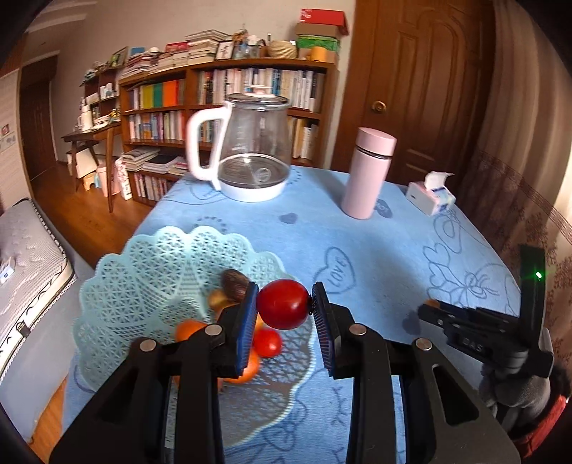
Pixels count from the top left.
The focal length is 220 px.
Relative to the small tomato at 267,343, how far back does the pale teal lattice basket at 142,286 sit?
Answer: 1.2 inches
How far away does the red tomato at 282,303 sit from the point where this was shot?
Answer: 4.1 inches
From where this photo was taken, how far away is pixel 460,251?
Answer: 13.8 inches
Depth to pixel 137,233, please.
Answer: 11.1 inches
Tell me how far it is between the red tomato at 282,303 and the small tomato at 267,343.
Answer: 3.3 inches
I'd like to know which is nearer the camera: pixel 103,156 or pixel 378,173.
Answer: pixel 378,173
